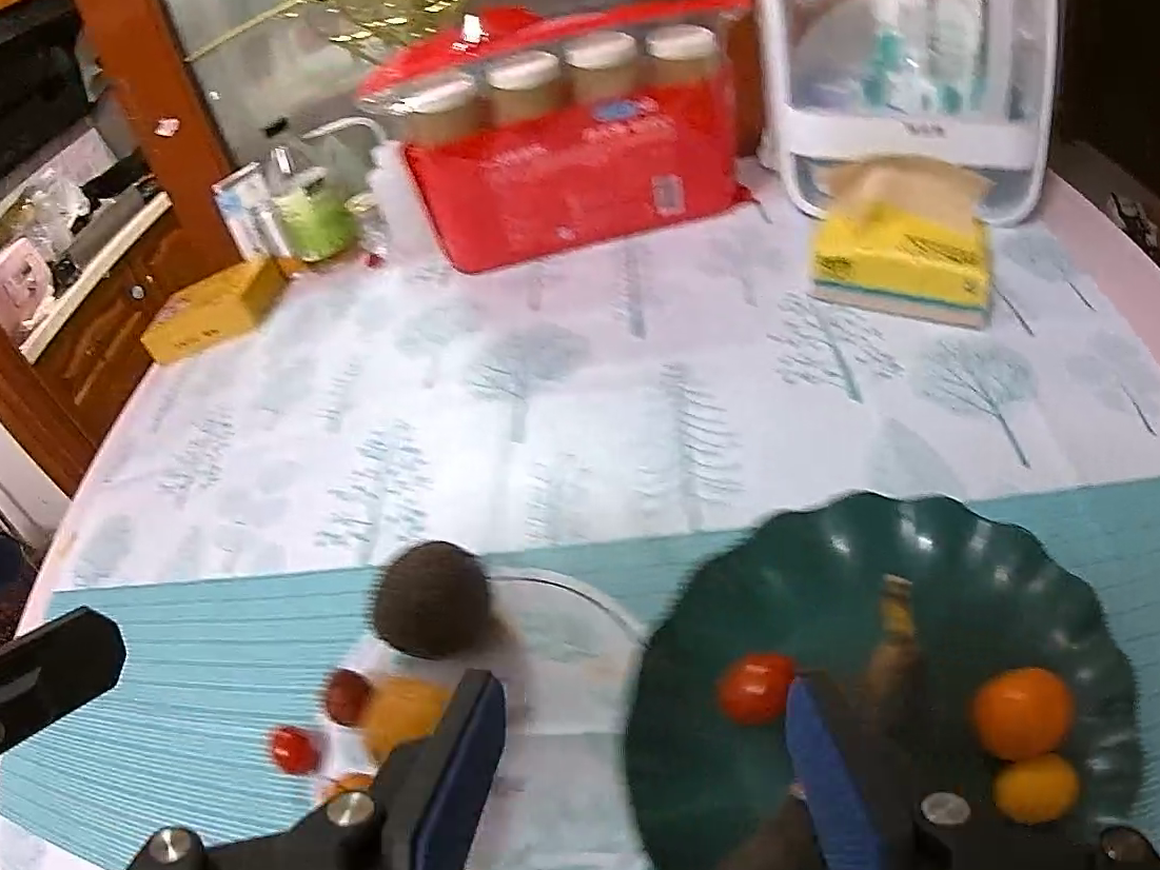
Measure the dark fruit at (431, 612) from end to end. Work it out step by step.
Real span ≈ 5.8 cm
Edges: (431, 542), (431, 659)
Span in pixels = 659 − 542 = 117 px
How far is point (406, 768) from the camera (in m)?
0.085
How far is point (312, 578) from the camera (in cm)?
37.6
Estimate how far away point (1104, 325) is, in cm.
40.2
